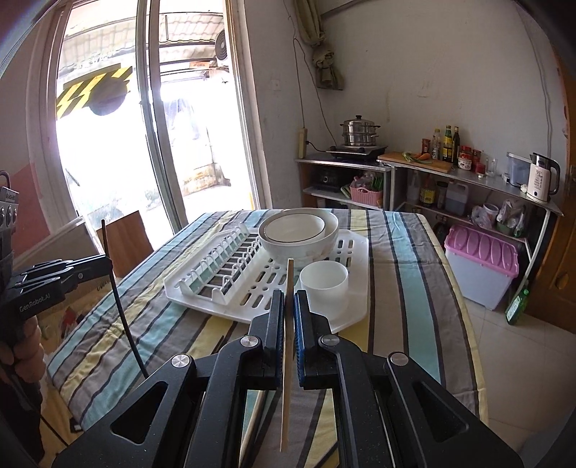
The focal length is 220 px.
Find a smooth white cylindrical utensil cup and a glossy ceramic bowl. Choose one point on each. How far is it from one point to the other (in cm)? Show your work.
Smooth white cylindrical utensil cup: pixel (323, 280), depth ≈ 32.1 cm
Glossy ceramic bowl: pixel (310, 251), depth ≈ 36.6 cm
Gap across the image ≈ 4.3 cm
Depth gap = 36.6 - 32.1 = 4.5 cm
Straight-line distance = √(gap across the image² + depth gap²) = √(4.3² + 4.5²) = 6.2 cm
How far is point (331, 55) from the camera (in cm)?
129.5
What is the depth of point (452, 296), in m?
0.298
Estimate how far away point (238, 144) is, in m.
1.480
